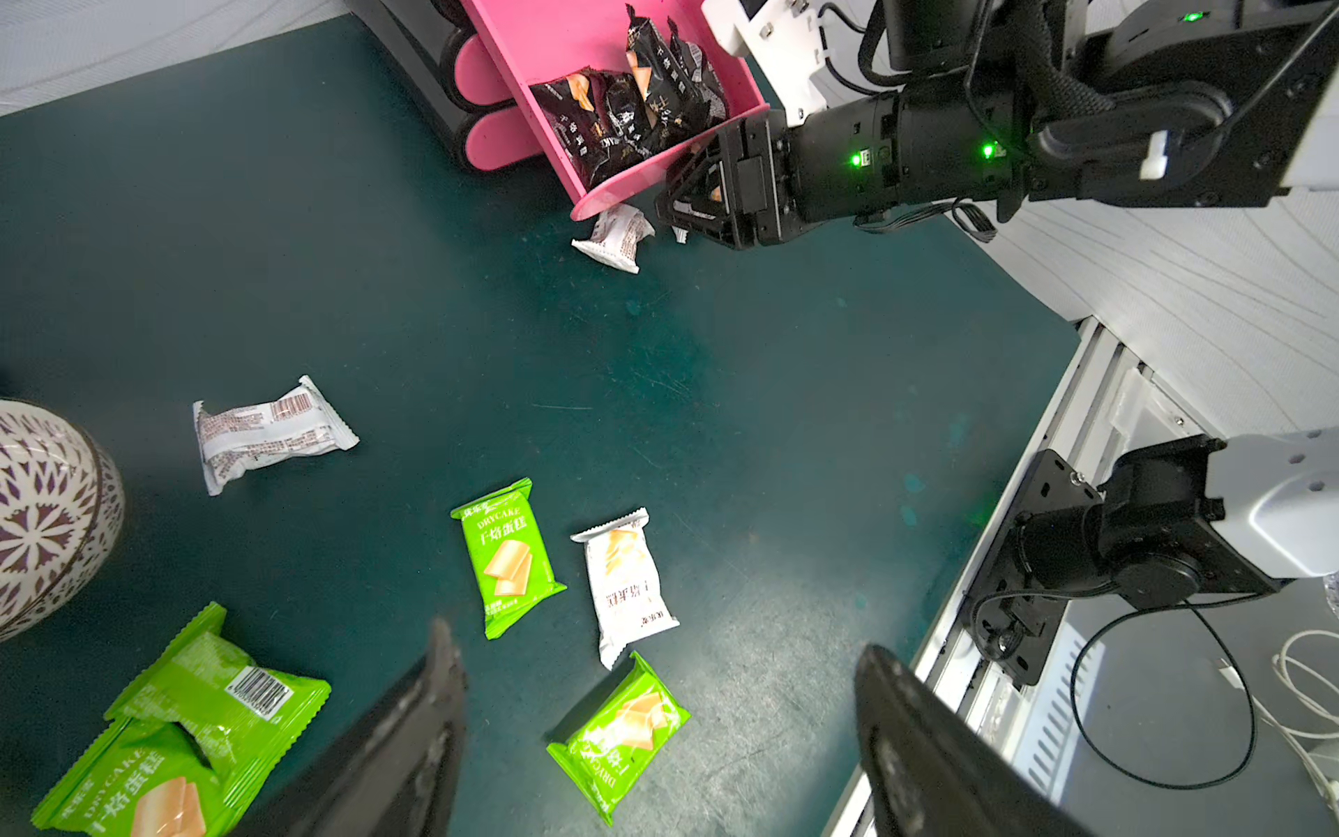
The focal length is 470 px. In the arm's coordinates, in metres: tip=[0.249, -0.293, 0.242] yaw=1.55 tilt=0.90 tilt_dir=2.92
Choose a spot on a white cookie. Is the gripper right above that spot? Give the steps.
White cookie: at (615, 236)
Going straight down, the gripper lands at: (575, 637)
Offset right in the image ≈ 0.010 m
Offset up in the image ≈ 0.277 m
Image right, in the arm's axes = (cos(yaw), sin(yaw)) = (cos(1.55), sin(1.55)) = (0.021, 1.000)
Image up, in the arm's axes = (-sin(yaw), cos(yaw)) = (-1.000, 0.021)
Move = offset right · image right + offset up · image up = 0.010 · (0.021, 1.000) + 0.277 · (-1.000, 0.021) = (-0.277, 0.016) m
Target = tip + move = (0.249, -0.293) + (-0.277, 0.016) = (-0.028, -0.277) m
Length of the move = √((-0.277)² + 0.016²) = 0.277 m
Lined up (within 0.02 m)? 0.277 ≥ 0.02, so no
